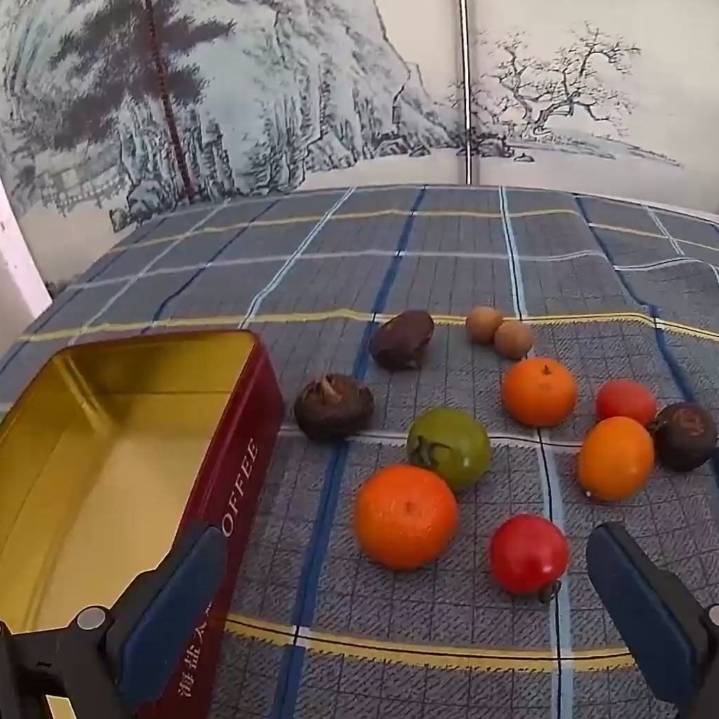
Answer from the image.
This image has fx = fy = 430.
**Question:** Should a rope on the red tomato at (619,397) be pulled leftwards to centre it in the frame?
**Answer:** yes

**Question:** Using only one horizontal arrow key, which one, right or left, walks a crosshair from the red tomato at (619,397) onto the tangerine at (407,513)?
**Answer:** left

